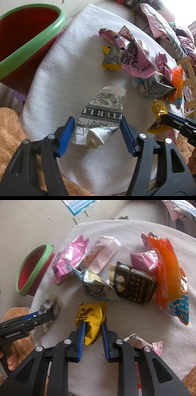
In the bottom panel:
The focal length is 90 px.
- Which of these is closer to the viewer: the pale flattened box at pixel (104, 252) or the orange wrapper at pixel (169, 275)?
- The nearer one is the orange wrapper.
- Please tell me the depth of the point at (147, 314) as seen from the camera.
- Maybe 139 mm.
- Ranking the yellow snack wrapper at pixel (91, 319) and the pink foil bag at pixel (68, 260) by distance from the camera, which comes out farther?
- The farther one is the pink foil bag.
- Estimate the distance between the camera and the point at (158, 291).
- 112 mm, roughly.
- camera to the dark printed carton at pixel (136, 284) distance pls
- I'd estimate 124 mm.
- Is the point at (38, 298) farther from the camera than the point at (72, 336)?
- yes
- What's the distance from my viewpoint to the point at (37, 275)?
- About 241 mm from the camera.
